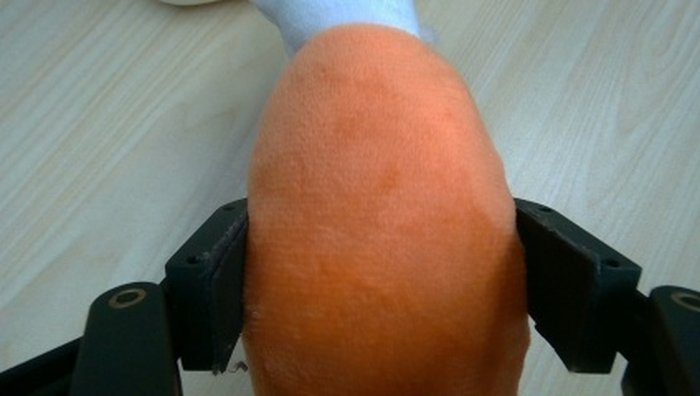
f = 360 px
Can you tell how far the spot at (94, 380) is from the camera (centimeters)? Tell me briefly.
Looks like 4.7 centimeters.

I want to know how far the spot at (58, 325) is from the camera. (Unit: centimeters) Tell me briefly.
The spot at (58, 325) sits about 14.8 centimeters away.

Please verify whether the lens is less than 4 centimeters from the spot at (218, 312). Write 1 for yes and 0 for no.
0

